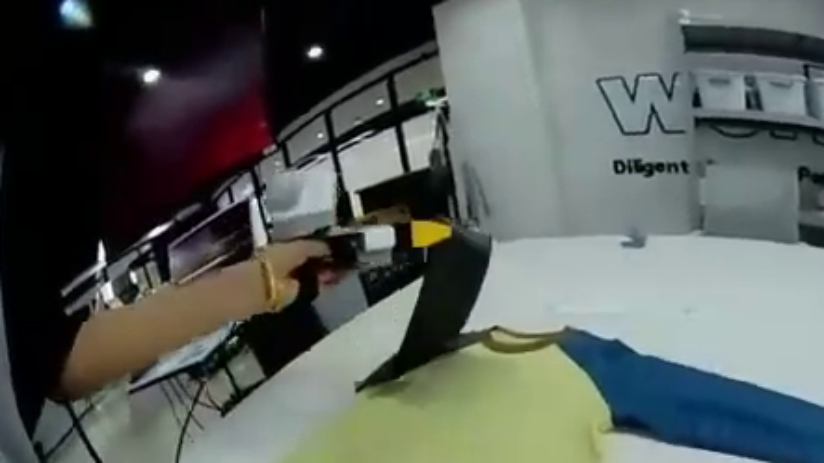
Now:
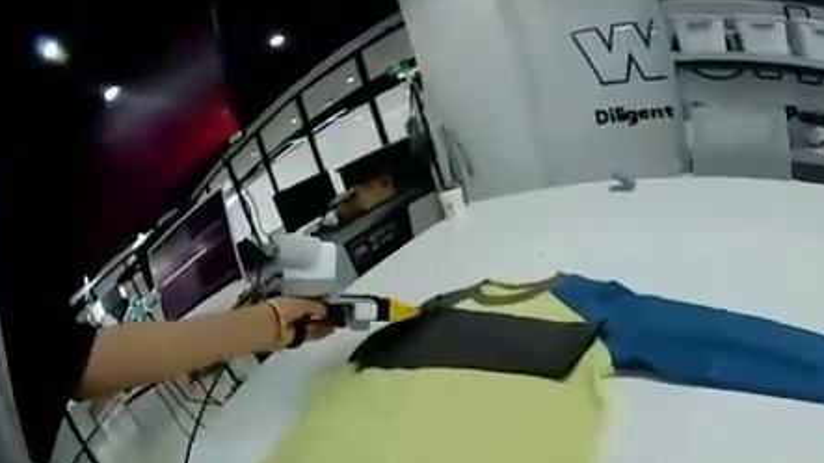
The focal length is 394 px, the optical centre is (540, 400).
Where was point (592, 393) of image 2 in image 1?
[590, 446]
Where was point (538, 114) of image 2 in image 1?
[558, 159]
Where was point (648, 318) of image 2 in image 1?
[647, 378]
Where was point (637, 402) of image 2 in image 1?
[632, 458]
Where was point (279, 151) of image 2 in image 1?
[303, 164]
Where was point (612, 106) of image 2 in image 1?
[631, 158]
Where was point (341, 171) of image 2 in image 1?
[361, 194]
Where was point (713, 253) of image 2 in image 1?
[715, 317]
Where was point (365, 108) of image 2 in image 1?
[391, 133]
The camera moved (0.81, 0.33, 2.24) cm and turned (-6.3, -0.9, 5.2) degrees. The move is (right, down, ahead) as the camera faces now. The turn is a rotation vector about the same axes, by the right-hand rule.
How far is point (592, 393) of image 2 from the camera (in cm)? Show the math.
Match in image 1: (590, 446)
Lens distortion: small
Corrected for the turn = (590, 446) rotated by (6.3, 0.9, -5.2) degrees = (598, 398)
Disparity in x = 598 - 592 = 6 px, too small to triangulate
Depth ~ 32.9 cm
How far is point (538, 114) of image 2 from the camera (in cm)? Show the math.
Match in image 1: (558, 159)
Lens distortion: too large to triangulate
Depth ~ 219.5 cm
